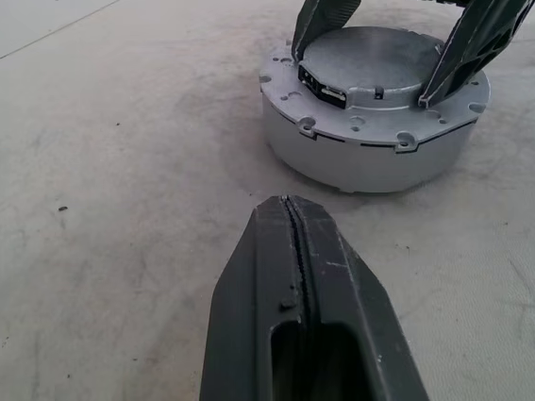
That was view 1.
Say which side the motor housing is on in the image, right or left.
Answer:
Right.
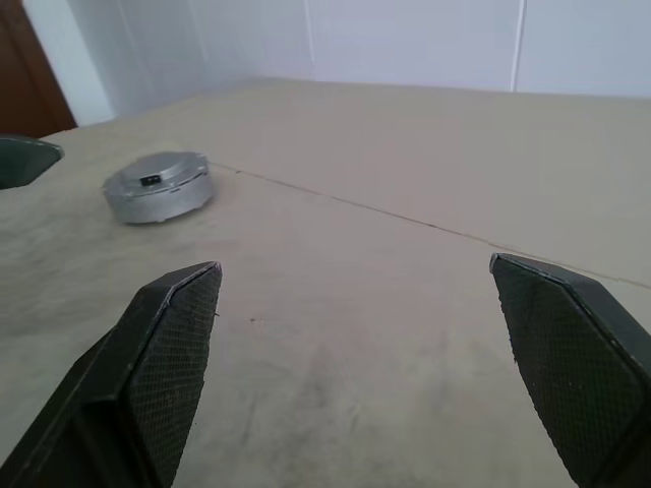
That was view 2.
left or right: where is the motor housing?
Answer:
Left.
